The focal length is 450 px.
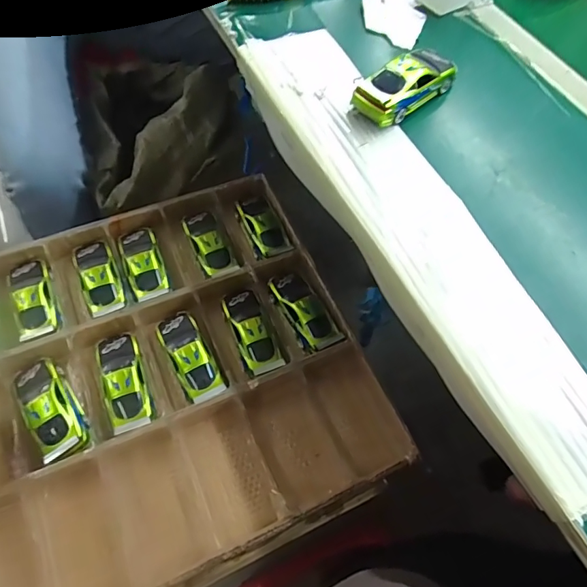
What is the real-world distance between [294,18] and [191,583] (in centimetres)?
66.1

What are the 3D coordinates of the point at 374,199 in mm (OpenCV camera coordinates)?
(75, -86, 417)

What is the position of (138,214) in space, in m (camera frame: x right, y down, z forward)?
(-0.220, -0.112, 0.645)

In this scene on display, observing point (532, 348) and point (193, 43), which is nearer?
point (532, 348)

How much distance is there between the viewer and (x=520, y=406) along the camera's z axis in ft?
1.09

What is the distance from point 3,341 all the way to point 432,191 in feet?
1.76

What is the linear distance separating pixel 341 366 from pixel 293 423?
9.2cm

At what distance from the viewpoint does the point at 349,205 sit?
42.3 centimetres

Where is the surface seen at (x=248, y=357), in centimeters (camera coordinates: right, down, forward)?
(-5.6, 8.0, 56.7)

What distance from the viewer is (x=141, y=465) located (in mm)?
521

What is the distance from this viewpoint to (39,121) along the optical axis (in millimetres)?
769

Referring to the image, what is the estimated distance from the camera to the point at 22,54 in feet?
2.58

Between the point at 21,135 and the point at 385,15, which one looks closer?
the point at 385,15

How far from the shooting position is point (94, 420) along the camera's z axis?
544 mm

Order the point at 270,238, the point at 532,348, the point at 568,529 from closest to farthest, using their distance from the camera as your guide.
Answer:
the point at 568,529 < the point at 532,348 < the point at 270,238

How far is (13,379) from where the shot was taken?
1.749 feet

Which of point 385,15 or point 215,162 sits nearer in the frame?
point 385,15

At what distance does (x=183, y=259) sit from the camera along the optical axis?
658mm

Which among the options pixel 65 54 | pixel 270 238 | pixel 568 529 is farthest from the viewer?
pixel 65 54

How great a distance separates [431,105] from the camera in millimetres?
522

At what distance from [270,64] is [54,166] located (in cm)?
46.9

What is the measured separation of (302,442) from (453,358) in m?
0.26

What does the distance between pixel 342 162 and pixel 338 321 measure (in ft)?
0.74
